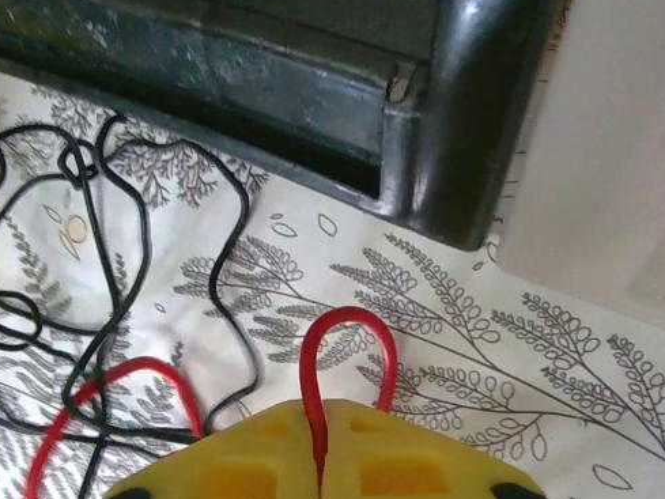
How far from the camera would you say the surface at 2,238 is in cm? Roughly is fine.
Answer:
The surface at 2,238 sits about 15 cm away.
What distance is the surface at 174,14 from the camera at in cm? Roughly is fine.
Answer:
Roughly 7 cm from the viewpoint.
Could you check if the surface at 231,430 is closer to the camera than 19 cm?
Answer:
Yes.
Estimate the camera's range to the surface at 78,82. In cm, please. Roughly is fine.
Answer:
Depth: 9 cm.
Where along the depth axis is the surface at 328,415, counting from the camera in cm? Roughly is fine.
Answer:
It's 8 cm away.
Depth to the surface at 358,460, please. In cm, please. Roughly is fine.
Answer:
I'd say 7 cm.
